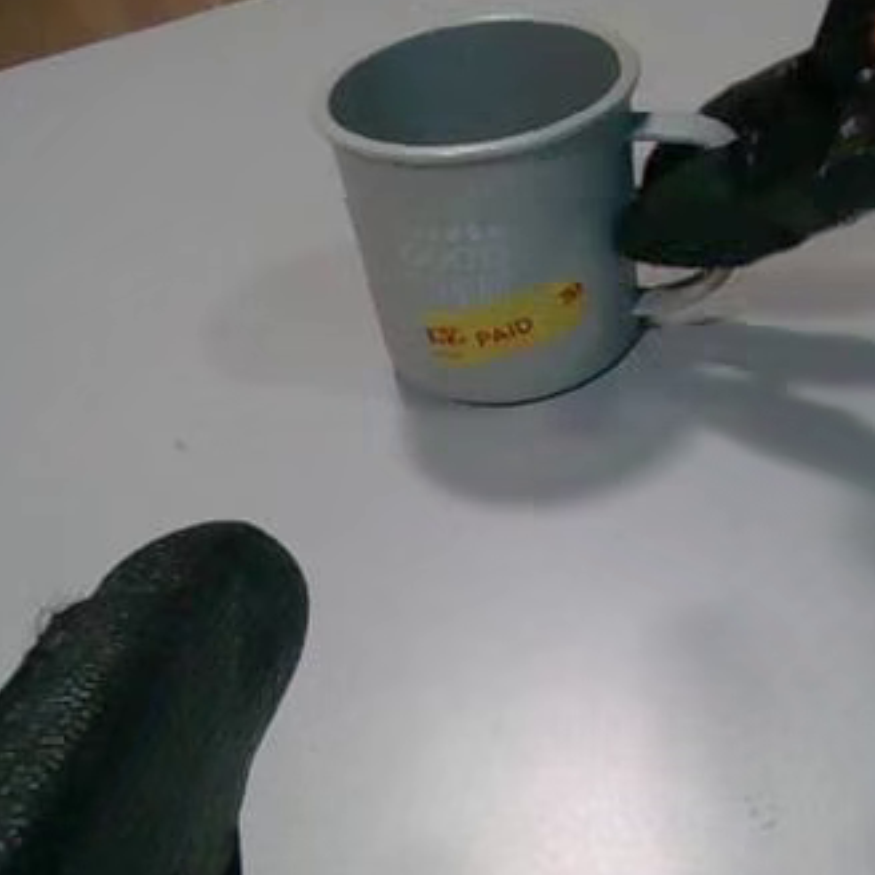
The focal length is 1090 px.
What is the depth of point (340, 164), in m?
0.279
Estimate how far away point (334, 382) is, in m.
0.325
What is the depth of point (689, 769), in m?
0.222
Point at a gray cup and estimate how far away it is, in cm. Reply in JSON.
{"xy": [484, 254], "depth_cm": 27.8}
